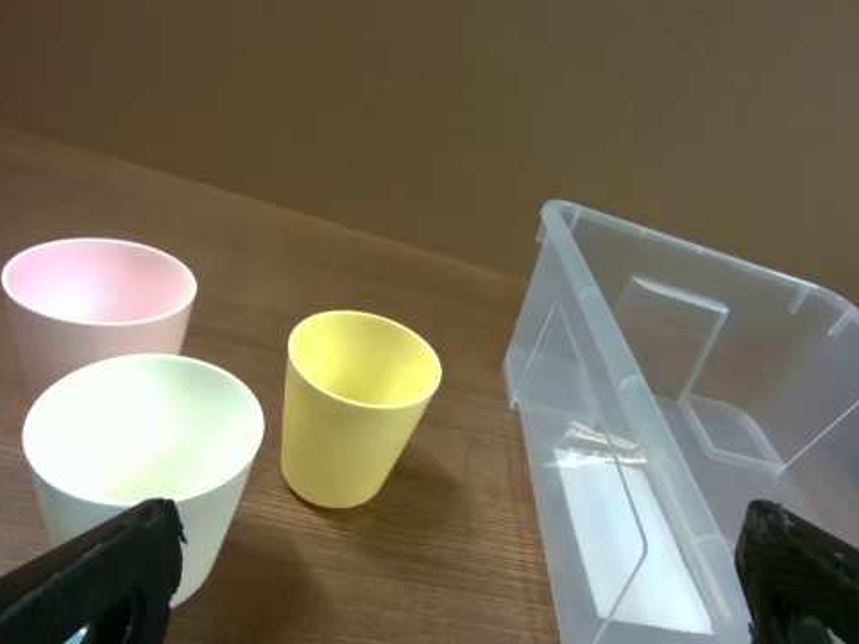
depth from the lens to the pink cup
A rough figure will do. 30 cm
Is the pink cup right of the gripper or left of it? Left
